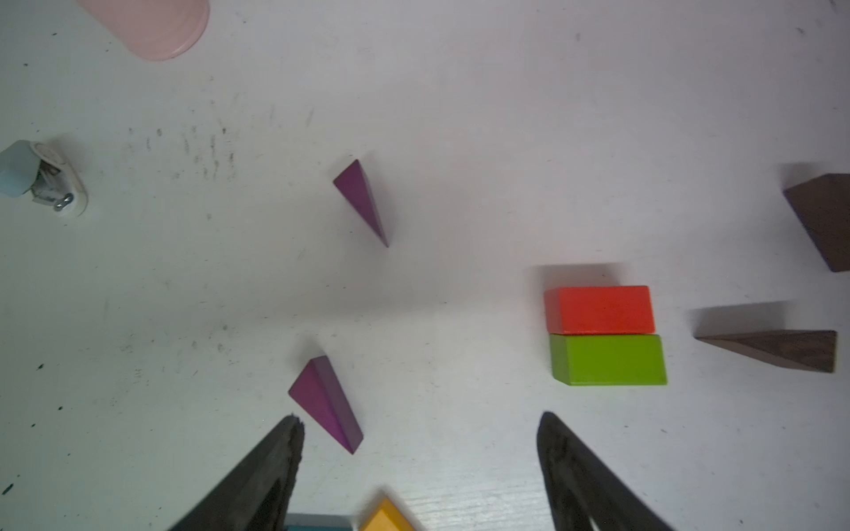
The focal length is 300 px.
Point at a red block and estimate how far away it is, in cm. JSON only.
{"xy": [600, 309], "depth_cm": 19.8}
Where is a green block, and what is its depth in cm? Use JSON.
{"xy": [606, 359], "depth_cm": 19.2}
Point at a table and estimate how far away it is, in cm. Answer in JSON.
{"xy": [460, 115], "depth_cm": 26.2}
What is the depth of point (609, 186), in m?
0.24
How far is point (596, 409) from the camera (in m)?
0.21
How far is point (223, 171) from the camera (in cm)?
26.6
